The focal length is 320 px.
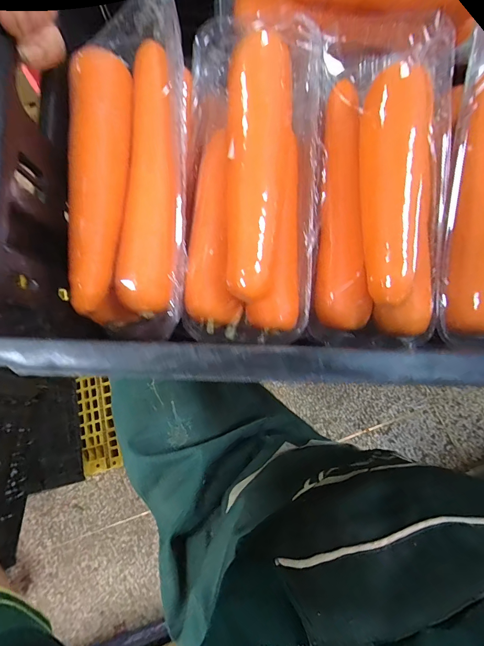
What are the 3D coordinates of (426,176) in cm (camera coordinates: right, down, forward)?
(13.5, -10.7, 23.3)

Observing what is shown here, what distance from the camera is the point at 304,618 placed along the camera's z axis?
164 millimetres

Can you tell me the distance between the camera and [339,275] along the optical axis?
23.2cm

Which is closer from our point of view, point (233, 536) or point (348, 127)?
point (348, 127)

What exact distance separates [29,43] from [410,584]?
36.4 centimetres

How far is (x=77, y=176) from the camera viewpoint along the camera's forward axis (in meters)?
0.203

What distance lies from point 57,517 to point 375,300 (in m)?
1.537

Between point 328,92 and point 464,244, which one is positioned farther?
point 328,92

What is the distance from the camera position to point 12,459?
71.5 centimetres

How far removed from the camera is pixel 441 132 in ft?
0.758

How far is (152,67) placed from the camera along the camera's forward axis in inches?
8.33

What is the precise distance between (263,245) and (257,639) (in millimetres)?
218

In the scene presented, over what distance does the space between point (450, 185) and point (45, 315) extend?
0.281m

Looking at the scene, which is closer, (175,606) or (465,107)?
(465,107)

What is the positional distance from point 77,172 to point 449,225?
0.254m

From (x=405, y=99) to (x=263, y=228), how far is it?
4.76 inches

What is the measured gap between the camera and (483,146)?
219mm

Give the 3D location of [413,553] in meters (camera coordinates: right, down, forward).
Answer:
(0.110, 0.149, 0.206)

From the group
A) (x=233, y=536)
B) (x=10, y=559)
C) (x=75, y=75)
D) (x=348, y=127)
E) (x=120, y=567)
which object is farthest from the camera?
(x=120, y=567)

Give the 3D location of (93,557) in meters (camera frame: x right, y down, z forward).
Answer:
(-0.565, 0.889, 1.214)

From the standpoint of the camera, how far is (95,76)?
20.4cm

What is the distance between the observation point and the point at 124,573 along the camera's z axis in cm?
119.7

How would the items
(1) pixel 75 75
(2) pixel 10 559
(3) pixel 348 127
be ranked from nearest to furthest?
(1) pixel 75 75 < (3) pixel 348 127 < (2) pixel 10 559
